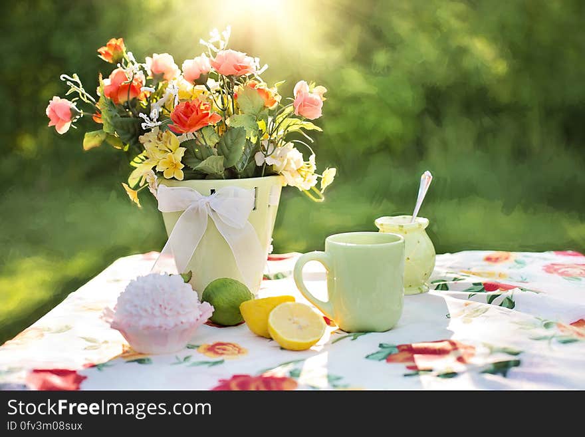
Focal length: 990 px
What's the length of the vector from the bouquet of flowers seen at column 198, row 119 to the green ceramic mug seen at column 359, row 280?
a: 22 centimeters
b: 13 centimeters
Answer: a: 22 centimeters
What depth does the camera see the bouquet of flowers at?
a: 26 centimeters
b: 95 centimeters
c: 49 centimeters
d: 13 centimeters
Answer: b: 95 centimeters
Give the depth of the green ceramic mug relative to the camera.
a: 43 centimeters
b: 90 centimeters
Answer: b: 90 centimeters
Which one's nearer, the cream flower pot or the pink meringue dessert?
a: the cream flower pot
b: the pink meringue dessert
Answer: b: the pink meringue dessert
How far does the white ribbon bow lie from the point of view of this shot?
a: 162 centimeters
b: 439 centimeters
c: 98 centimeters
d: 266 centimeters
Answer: c: 98 centimeters
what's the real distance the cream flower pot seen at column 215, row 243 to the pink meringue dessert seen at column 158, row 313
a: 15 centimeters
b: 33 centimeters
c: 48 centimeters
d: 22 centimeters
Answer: a: 15 centimeters
